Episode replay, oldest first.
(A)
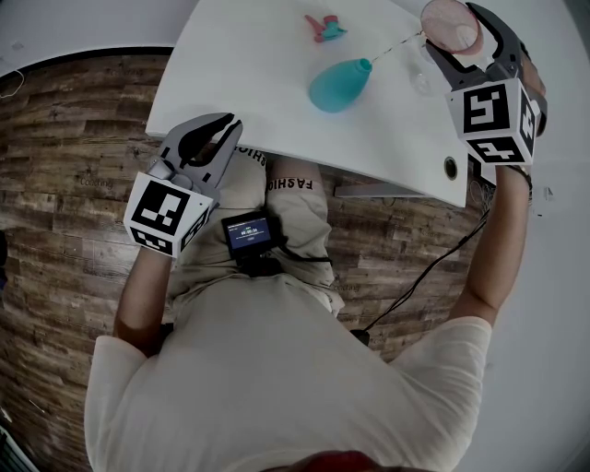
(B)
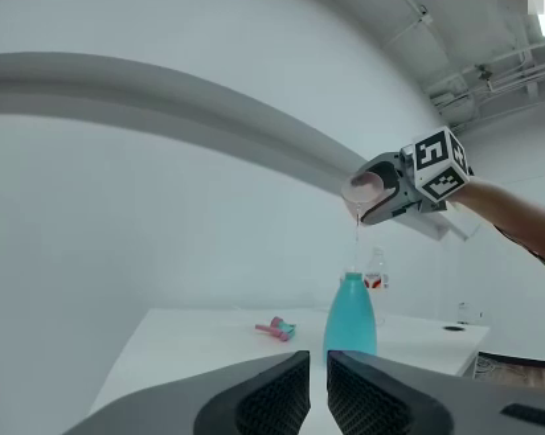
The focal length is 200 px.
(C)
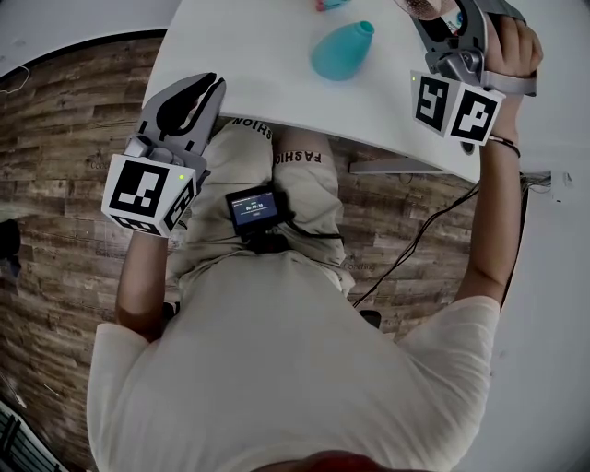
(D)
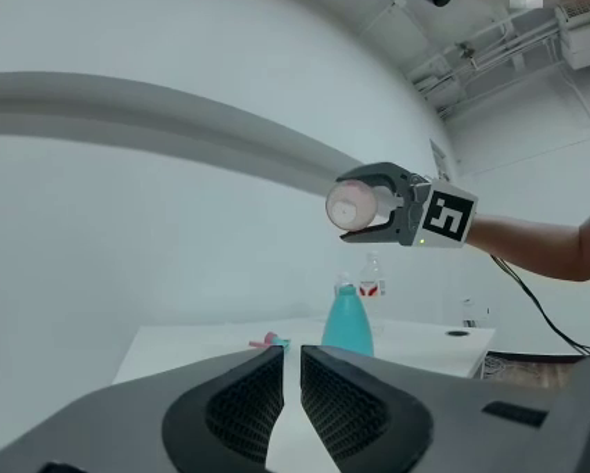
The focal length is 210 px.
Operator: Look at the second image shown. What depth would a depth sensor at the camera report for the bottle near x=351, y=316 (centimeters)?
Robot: 21.1 cm.
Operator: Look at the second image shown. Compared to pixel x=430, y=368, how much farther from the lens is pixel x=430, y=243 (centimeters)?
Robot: 116.8 cm.
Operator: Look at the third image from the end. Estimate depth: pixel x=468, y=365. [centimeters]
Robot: 16.9 cm.
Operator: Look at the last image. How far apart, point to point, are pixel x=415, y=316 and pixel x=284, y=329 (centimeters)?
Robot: 116.5 cm.
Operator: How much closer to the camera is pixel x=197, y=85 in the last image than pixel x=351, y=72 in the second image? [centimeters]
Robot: 45.1 cm.
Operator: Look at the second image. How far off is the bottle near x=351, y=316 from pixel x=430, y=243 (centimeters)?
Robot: 167.2 cm.
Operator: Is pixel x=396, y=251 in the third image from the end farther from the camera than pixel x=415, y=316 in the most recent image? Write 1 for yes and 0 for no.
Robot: 0
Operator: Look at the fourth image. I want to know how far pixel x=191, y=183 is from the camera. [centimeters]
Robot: 67.7 cm.
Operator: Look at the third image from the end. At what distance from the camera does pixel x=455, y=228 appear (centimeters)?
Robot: 139.4 cm.
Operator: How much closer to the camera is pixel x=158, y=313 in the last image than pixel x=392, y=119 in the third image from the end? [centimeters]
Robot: 57.9 cm.
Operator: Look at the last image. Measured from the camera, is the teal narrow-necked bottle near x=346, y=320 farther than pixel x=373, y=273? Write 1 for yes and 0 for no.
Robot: 0
